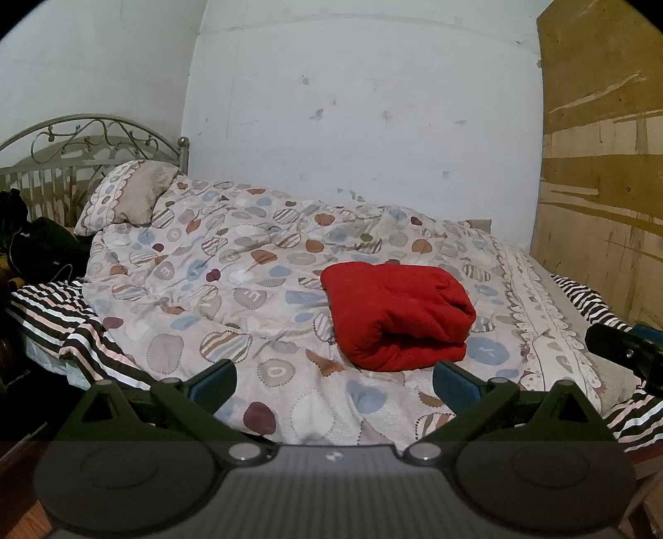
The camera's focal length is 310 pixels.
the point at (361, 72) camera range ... 4.9 feet.
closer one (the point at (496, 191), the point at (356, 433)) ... The point at (356, 433).
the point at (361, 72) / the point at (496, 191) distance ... 3.5 feet.
